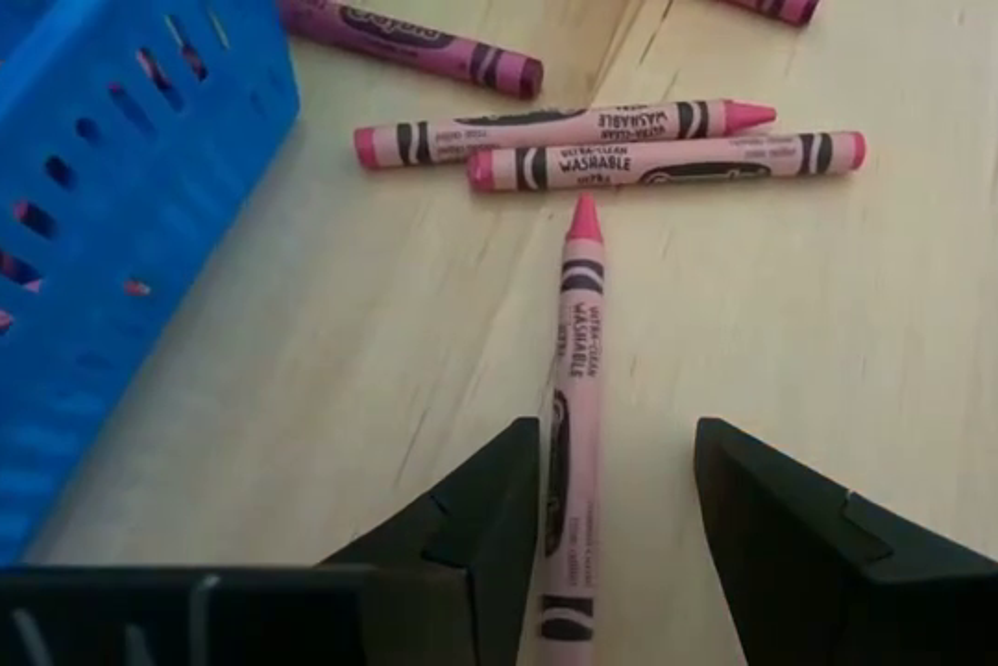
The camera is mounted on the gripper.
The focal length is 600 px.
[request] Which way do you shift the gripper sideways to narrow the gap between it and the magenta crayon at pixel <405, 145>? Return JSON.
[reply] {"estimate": "left"}
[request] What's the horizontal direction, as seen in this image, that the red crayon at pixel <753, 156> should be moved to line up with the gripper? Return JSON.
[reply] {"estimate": "left"}
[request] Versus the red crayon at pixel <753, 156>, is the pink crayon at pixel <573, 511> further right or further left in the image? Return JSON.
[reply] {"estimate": "left"}
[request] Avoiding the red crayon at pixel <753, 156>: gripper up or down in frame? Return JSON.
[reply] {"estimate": "down"}
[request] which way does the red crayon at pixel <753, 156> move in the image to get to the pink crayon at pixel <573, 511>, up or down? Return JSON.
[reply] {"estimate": "down"}
